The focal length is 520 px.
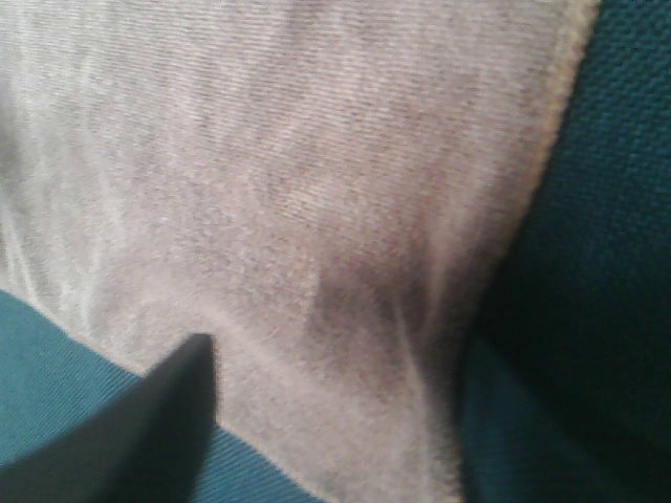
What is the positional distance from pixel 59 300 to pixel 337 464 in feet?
0.41

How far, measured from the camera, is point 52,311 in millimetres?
198

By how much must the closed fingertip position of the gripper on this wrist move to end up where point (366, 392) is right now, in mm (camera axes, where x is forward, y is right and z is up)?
(-1, 7, -5)

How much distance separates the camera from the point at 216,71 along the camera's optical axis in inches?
5.02

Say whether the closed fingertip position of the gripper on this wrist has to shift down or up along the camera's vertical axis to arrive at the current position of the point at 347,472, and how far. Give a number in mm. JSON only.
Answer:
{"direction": "down", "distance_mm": 25}

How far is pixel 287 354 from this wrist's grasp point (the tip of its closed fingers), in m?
0.02

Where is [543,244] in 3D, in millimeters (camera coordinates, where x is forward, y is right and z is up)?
(97, 38, -2)

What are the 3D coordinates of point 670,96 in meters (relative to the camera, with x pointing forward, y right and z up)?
(0.083, 0.052, 0.021)

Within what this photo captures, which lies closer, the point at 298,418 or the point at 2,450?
the point at 298,418

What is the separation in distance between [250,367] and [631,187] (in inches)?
3.88

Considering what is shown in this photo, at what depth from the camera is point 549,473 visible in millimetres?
79

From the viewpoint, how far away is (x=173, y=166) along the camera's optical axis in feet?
0.47

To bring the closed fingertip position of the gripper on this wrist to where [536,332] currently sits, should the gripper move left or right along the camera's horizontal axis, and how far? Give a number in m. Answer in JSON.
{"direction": "right", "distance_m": 0.038}

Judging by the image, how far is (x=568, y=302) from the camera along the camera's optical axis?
97 millimetres

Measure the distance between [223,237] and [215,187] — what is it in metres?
0.01

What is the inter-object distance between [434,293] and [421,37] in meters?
0.05

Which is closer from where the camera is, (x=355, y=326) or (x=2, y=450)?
(x=355, y=326)

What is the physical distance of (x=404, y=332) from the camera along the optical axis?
114 millimetres

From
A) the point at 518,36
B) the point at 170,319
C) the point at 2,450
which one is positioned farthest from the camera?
the point at 2,450

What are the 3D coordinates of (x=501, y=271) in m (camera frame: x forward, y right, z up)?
(0.102, 0.032, -0.007)

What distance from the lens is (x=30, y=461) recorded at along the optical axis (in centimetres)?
7.0

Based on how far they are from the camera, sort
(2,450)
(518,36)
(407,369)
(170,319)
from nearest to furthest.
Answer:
(518,36)
(407,369)
(170,319)
(2,450)

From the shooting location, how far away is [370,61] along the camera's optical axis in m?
0.10

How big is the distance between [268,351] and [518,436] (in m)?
0.07

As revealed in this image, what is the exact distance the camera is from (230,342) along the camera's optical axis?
144 millimetres

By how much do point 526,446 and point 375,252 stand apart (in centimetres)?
4.7

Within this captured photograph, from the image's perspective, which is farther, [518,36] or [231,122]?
[231,122]
